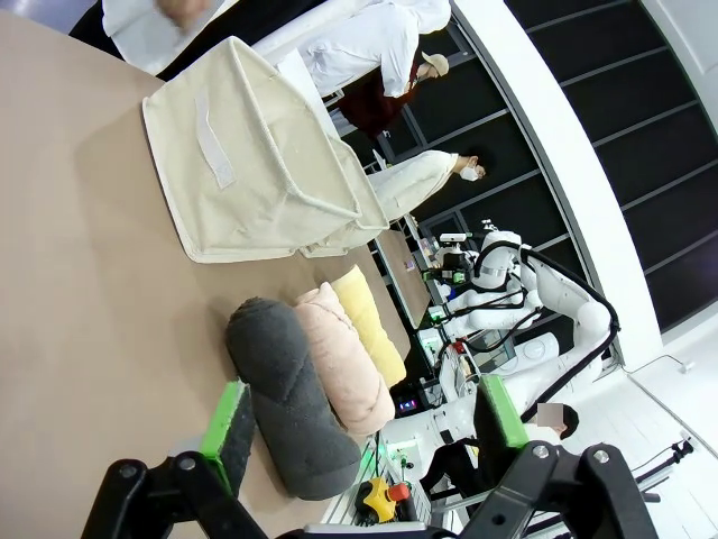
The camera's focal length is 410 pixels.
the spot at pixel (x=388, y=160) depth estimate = 425 centimetres.
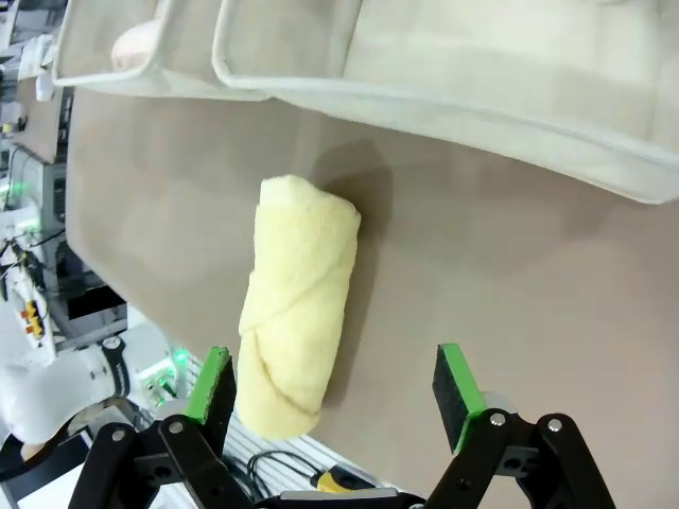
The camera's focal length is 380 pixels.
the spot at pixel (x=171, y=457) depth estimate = 8 centimetres.
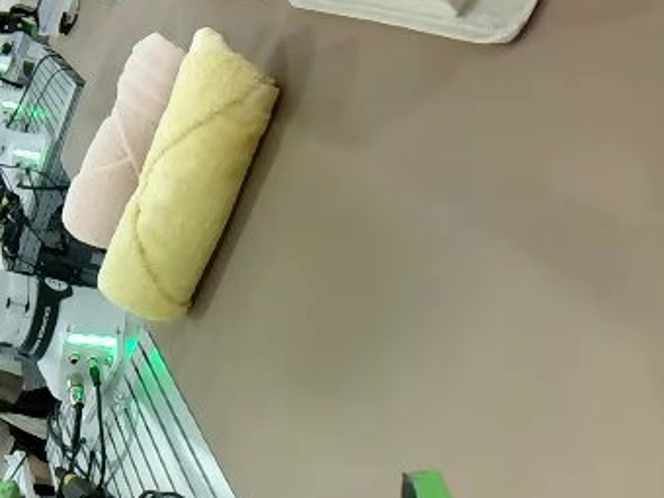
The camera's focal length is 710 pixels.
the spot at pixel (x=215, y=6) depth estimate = 73 centimetres.
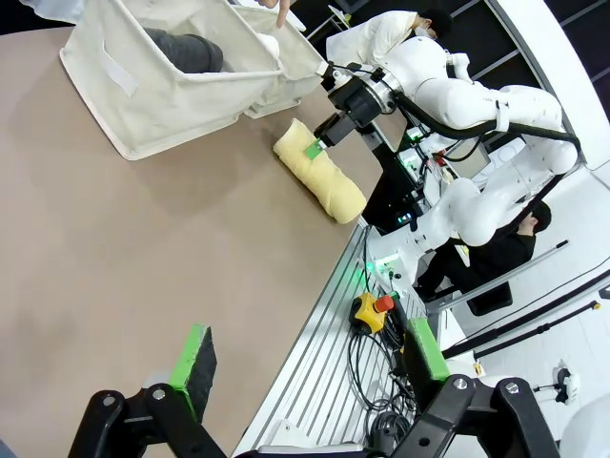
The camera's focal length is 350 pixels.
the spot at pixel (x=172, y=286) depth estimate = 35 centimetres.
